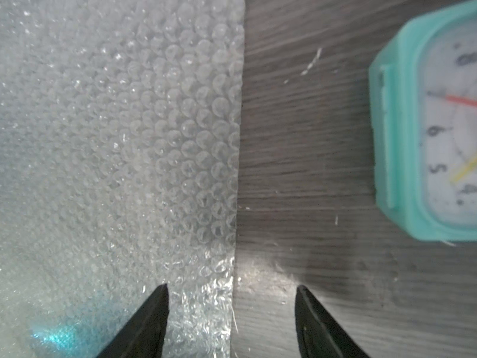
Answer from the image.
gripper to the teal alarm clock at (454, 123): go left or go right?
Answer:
Right
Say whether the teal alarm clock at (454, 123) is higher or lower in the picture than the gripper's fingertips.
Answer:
Higher
